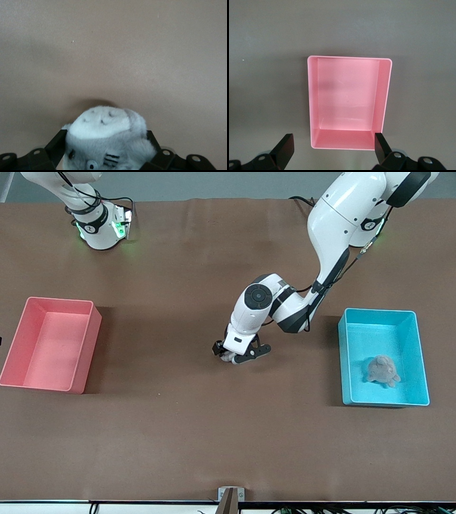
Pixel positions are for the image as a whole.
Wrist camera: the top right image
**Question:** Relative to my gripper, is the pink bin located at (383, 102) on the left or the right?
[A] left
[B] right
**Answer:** B

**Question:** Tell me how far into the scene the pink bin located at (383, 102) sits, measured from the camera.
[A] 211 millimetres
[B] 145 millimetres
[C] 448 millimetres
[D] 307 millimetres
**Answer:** C

